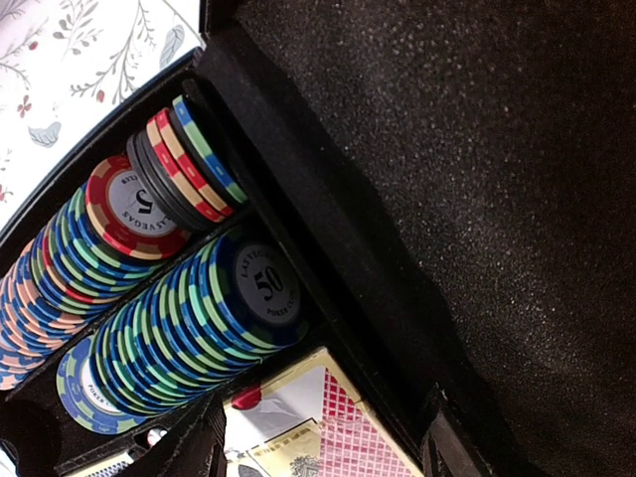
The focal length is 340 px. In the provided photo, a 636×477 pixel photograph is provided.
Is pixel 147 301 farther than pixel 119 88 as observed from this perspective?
No

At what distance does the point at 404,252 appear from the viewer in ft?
0.272

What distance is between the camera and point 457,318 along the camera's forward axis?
82 mm

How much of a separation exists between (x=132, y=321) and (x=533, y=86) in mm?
113

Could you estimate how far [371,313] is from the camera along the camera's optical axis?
0.292ft

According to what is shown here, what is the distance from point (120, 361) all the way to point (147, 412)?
2.2cm

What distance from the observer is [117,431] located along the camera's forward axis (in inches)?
4.11

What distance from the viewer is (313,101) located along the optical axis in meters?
0.079

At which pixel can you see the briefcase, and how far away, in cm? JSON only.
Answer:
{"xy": [477, 149], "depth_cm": 5.2}

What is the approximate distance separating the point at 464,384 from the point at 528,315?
0.038 meters

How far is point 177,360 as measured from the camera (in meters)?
0.087

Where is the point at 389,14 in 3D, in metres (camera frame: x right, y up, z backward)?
(0.012, 0.038, -0.049)

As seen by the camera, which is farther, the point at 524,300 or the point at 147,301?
the point at 147,301

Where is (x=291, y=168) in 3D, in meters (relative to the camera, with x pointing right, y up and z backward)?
(-0.007, 0.017, -0.086)

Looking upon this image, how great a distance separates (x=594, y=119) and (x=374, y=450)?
0.115 meters

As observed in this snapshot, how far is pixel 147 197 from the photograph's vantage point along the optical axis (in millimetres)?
94

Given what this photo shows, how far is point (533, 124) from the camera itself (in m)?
0.041

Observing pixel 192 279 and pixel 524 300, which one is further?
pixel 192 279
